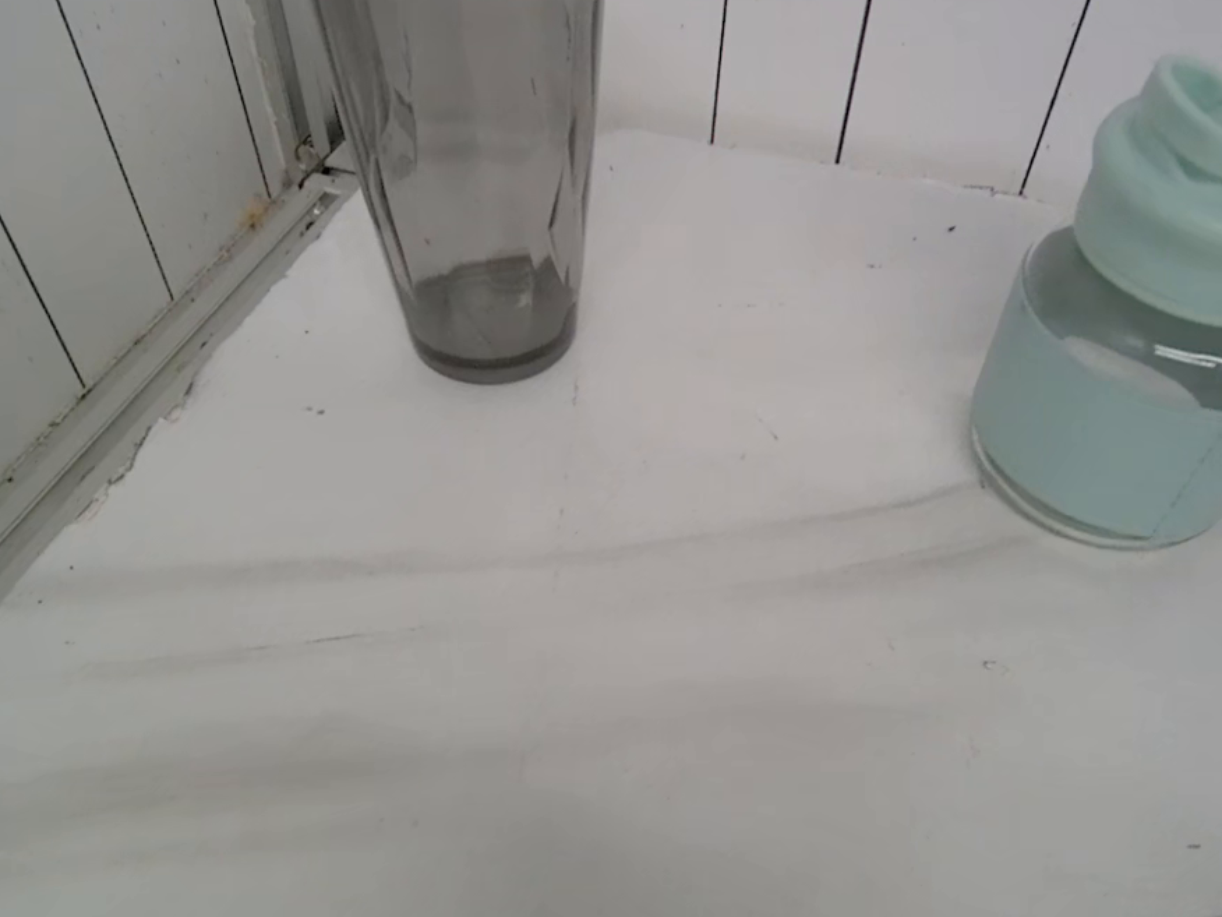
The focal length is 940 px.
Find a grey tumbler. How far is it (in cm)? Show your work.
Location: (461, 94)
Opposite edges: (343, 117), (599, 47)
Size in pixels = √((599 − 343)² + (117 − 47)²) = 265 px
True size ≈ 7.2 cm
Depth = focal length × true size ÷ size in pixels = 940 × 7.2 ÷ 265 = 25.5 cm
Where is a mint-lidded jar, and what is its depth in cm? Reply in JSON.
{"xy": [1172, 316], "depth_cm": 22.4}
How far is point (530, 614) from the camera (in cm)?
24.7
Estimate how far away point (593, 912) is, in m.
0.201
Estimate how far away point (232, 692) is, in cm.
23.2
